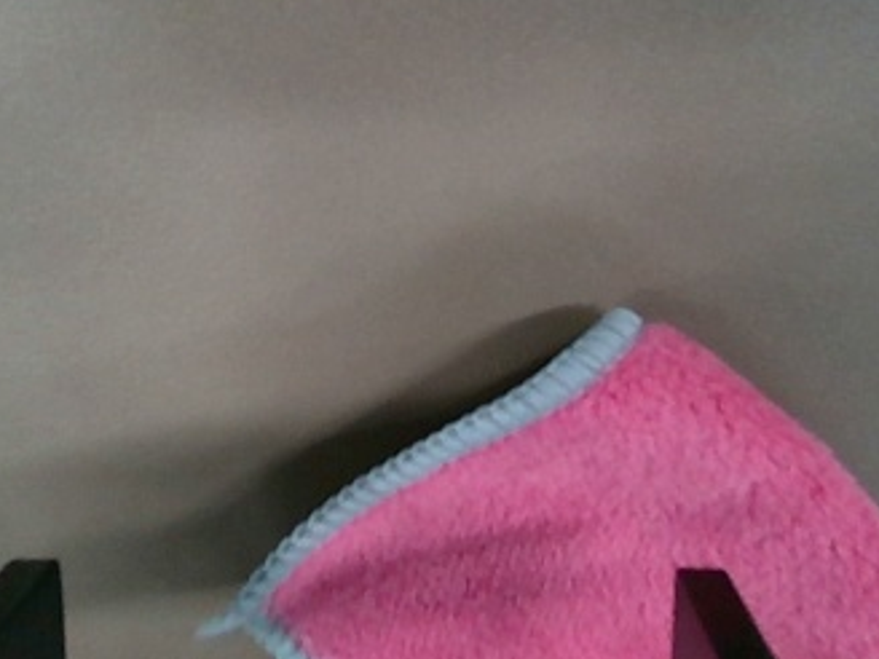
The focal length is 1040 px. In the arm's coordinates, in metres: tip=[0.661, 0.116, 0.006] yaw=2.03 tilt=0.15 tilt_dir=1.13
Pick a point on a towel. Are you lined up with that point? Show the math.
Towel: pixel (467, 609)
Going straight down, the gripper lands at: (377, 581)
Offset right in the picture ≈ 0.014 m
Offset up in the picture ≈ -0.007 m
Picture right, in the arm's axes = (cos(yaw), sin(yaw)) = (cos(2.03), sin(2.03)) = (-0.443, 0.896)
Picture up, in the arm's axes = (-sin(yaw), cos(yaw)) = (-0.896, -0.443)
Move = offset right · picture right + offset up · picture up = 0.014 · (-0.443, 0.896) + (-0.007) · (-0.896, -0.443) = (0.000, 0.016) m
New position = tip + move = (0.661, 0.116) + (0.000, 0.016) = (0.661, 0.132) m
Distance to move = √(0.000² + 0.016²) = 0.016 m
Lined up (within 0.02 m)? 0.016 < 0.02, so yes
